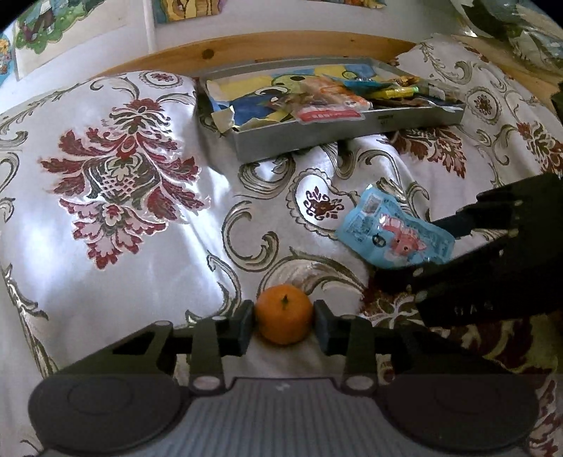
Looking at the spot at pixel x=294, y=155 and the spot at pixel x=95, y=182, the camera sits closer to the spot at pixel x=95, y=182.
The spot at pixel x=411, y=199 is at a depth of 22 centimeters.
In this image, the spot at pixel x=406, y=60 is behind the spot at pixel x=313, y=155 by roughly 12 centimeters.
